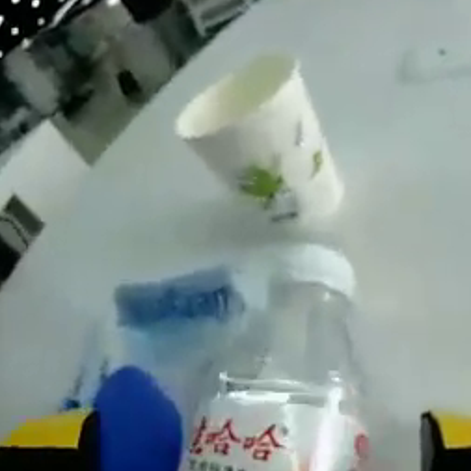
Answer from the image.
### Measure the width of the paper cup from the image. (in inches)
2.2 inches

